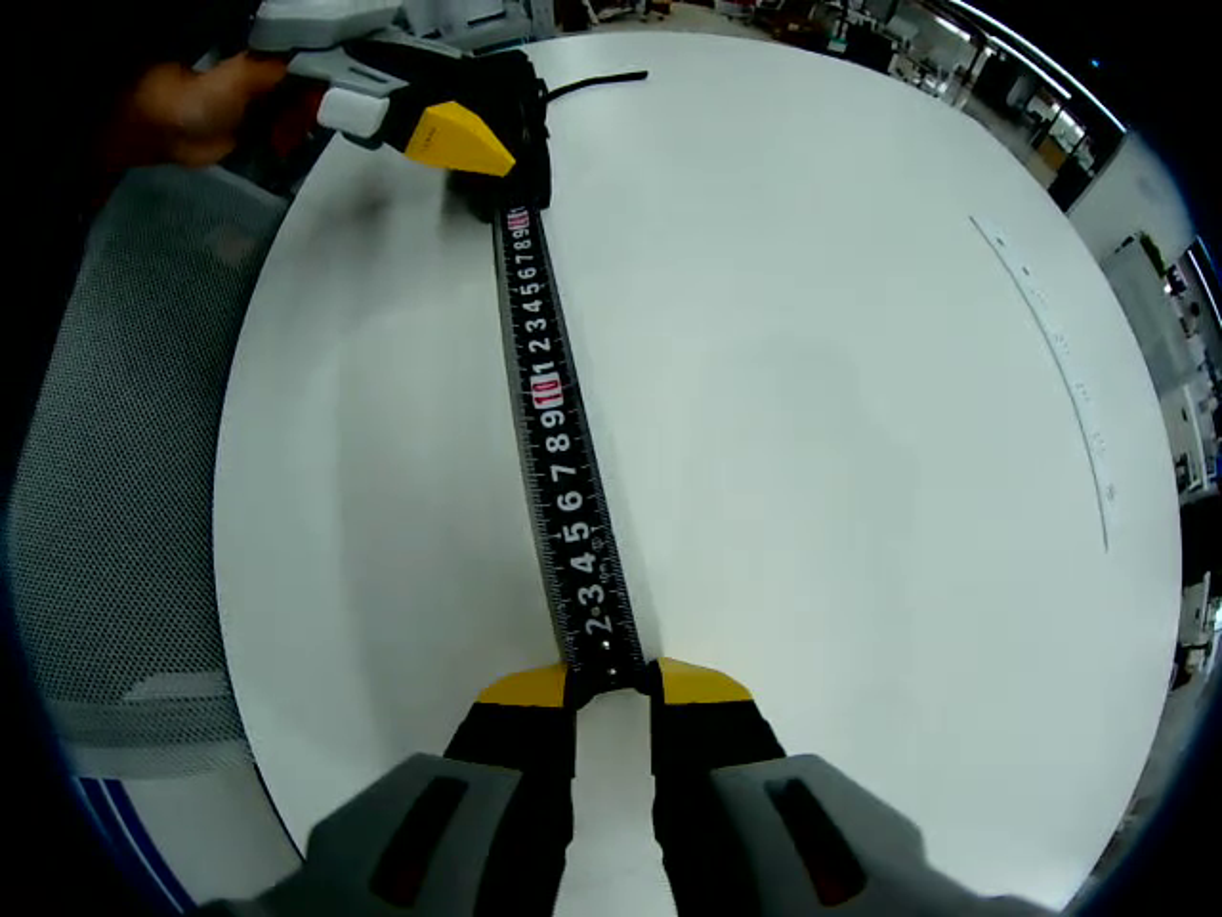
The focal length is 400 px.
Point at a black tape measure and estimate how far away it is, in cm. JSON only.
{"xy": [575, 539], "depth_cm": 11.5}
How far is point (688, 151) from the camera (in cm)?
19.0
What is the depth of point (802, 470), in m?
0.140
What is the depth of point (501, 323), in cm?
13.9
